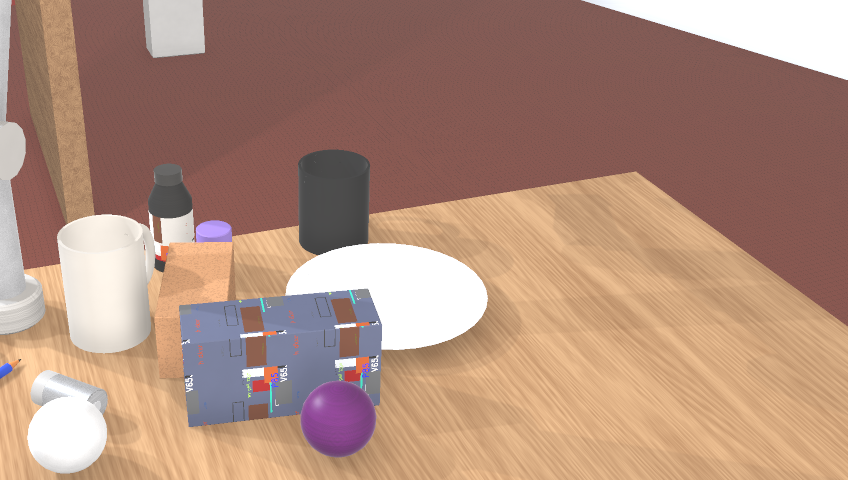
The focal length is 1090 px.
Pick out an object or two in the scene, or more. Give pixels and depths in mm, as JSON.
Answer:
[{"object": "box", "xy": [276, 353], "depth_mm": 977}]

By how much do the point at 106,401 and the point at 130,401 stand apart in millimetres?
28

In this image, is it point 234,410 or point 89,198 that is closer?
point 234,410

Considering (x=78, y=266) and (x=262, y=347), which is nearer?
(x=262, y=347)

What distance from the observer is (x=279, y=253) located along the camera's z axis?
50.34 inches

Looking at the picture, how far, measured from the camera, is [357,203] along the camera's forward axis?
1.256m

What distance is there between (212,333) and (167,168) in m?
0.295

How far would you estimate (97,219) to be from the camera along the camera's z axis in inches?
43.34

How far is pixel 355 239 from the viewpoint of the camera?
1.278 metres

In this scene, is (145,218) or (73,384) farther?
(145,218)

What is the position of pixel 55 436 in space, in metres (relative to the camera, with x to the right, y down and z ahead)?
(-0.302, 0.161, 0.896)

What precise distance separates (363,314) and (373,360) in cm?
4.4

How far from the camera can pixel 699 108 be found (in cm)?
374.3

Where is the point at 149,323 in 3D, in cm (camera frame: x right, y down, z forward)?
(-28.1, 8.6, 112.0)

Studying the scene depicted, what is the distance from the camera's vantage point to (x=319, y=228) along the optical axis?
1.261 m

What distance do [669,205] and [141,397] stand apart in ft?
2.432

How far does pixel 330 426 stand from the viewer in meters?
0.928

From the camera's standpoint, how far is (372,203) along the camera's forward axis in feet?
9.863
